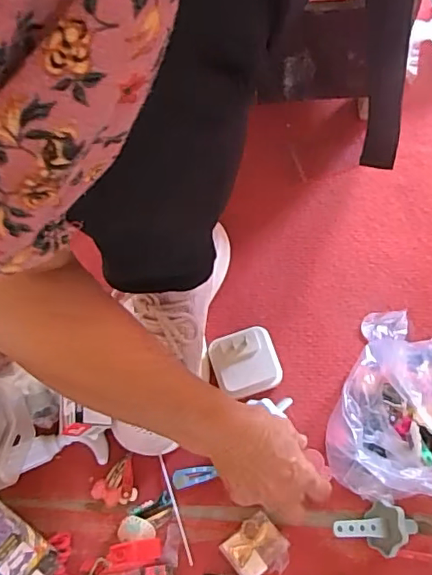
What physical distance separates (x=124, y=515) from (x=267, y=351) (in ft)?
0.673

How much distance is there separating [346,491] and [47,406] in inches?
11.53

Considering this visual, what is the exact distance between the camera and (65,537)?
0.481m

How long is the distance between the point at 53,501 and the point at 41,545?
46mm

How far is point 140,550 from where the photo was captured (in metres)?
0.464

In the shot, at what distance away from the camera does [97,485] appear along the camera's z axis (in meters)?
0.500

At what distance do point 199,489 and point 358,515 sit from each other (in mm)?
151

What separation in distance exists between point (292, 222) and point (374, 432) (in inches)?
9.88

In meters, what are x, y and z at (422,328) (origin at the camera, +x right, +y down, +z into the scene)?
(0.211, 0.042, 0.533)

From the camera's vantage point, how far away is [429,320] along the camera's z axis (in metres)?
0.536

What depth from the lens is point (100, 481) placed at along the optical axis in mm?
502

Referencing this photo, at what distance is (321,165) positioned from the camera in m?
0.619

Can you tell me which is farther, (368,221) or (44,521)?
(368,221)

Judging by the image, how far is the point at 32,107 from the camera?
0.149 m

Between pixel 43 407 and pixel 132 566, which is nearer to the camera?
pixel 132 566

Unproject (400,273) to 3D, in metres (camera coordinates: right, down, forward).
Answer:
(0.195, -0.014, 0.558)

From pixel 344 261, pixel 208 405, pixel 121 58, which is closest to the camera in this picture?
pixel 121 58

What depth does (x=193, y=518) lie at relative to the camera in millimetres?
486

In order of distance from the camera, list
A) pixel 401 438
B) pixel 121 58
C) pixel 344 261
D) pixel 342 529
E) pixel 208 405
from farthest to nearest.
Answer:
pixel 344 261 > pixel 401 438 > pixel 342 529 > pixel 208 405 > pixel 121 58

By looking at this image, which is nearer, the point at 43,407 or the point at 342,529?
the point at 342,529

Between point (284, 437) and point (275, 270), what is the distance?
0.209m

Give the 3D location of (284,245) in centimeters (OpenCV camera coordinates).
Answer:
(7.5, -4.5, 58.7)

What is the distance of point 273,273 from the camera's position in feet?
1.888
